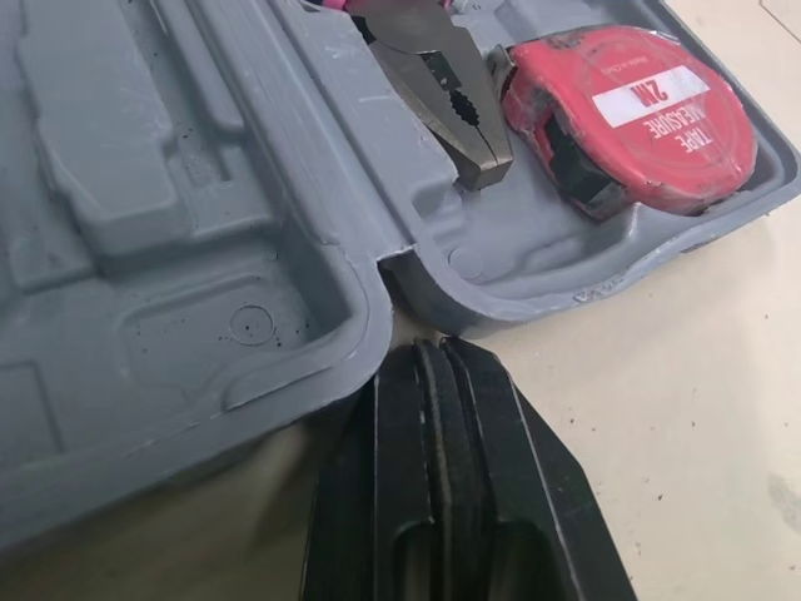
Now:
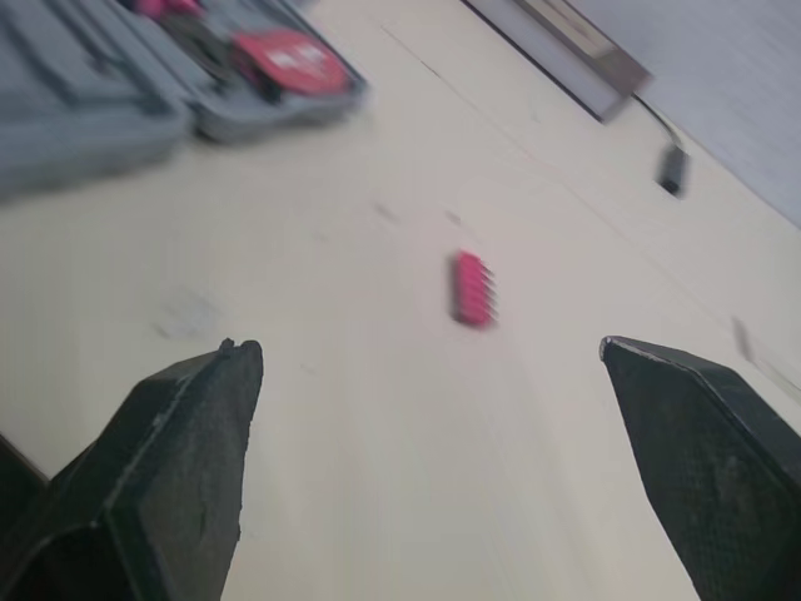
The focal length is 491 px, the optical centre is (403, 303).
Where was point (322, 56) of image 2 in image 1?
[704, 95]
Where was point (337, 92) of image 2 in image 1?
[736, 189]
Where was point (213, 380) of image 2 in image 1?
on the gripper
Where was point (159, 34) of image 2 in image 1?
[354, 48]
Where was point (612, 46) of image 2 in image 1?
out of view
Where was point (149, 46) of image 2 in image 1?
[324, 85]
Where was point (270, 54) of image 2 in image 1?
[596, 93]
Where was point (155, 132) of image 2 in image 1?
[268, 413]
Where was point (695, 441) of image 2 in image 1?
on the gripper
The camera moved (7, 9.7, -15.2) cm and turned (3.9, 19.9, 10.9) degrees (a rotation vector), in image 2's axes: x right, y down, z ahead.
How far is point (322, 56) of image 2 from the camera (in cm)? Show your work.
Match in image 1: (704, 95)
Lens distortion: small
Corrected for the turn = (704, 95) rotated by (-3.9, -19.9, -10.9) degrees = (467, 125)
Shift in x = 467 - 322 = 145 px
Pixels from centre = 467 - 403 = 64 px
Depth = (focal length * move right - pixels from centre * move ahead) / shift = (491 * 7 - 64 * (-15.2)) / 145 = (3437 - (-972.8)) / 145 = 4409.8 / 145 = 30.4 cm
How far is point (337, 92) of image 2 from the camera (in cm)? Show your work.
Match in image 1: (736, 189)
Lens distortion: small
Corrected for the turn = (736, 189) rotated by (-3.9, -19.9, -10.9) degrees = (506, 200)
Shift in x = 506 - 337 = 169 px
Pixels from centre = 506 - 403 = 103 px
Depth = (focal length * move right - pixels from centre * move ahead) / shift = (491 * 7 - 103 * (-15.2)) / 169 = (3437 - (-1565.6)) / 169 = 5002.6 / 169 = 29.6 cm
